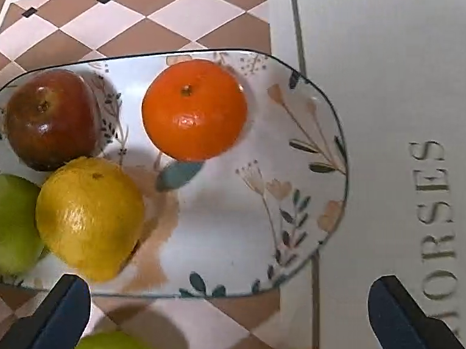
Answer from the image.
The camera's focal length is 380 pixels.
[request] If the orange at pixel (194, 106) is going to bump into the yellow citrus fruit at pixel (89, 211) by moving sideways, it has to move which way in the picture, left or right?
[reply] left
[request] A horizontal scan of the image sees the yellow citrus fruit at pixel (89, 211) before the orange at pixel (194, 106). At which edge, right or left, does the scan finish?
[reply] right
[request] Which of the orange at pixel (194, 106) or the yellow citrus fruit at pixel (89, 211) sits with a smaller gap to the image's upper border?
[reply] the orange
